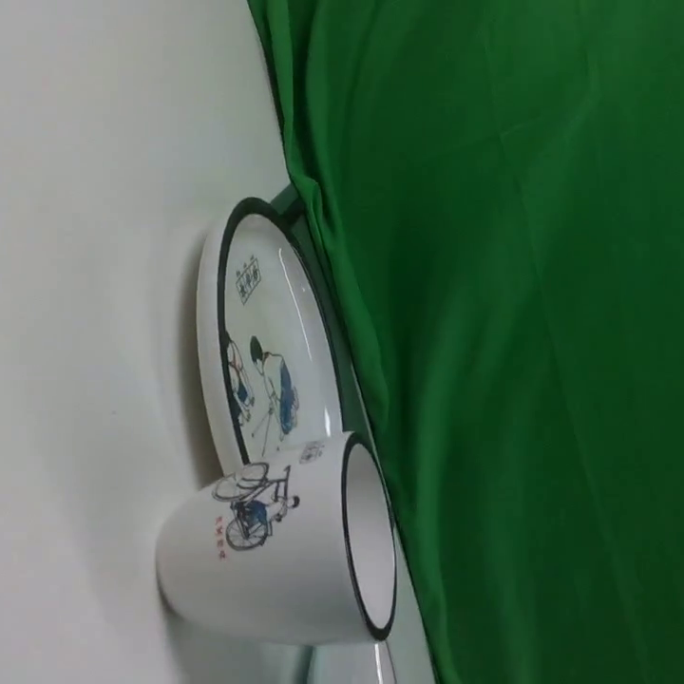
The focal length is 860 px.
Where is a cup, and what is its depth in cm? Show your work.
Pixel: (274, 552)
Edges: (269, 456), (281, 642)
Size in pixels = √((281 − 269)² + (642 − 456)²) = 186 px
True size ≈ 6.4 cm
Distance = focal length × true size ÷ size in pixels = 860 × 6.4 ÷ 186 = 29.6 cm
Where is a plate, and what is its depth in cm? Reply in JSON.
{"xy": [270, 388], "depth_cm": 48.3}
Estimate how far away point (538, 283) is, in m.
0.643
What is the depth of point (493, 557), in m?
0.741
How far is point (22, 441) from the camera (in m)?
0.264
